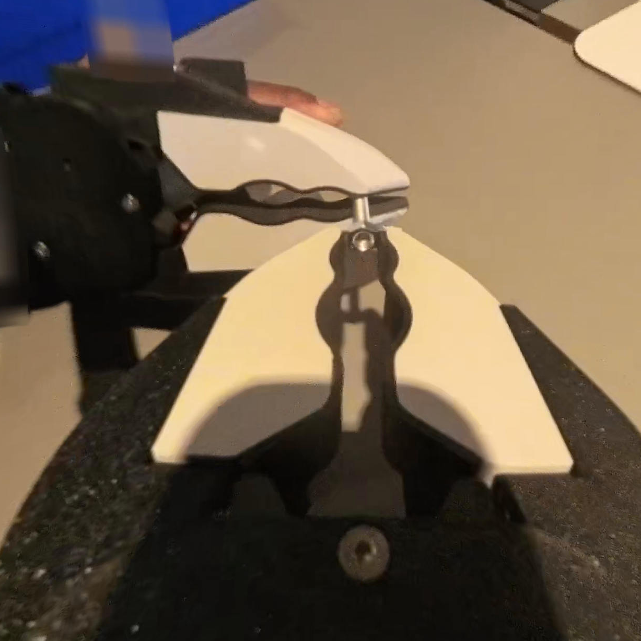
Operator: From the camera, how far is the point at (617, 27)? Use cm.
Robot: around 27.4 centimeters
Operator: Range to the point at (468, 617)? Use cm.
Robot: around 4.8 centimeters
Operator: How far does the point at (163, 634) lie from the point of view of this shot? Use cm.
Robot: around 5.0 centimeters
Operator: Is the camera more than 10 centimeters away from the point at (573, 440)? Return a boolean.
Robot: false
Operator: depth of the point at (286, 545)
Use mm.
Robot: around 54 millimeters
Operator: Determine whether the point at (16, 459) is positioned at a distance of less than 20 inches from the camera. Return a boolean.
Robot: true
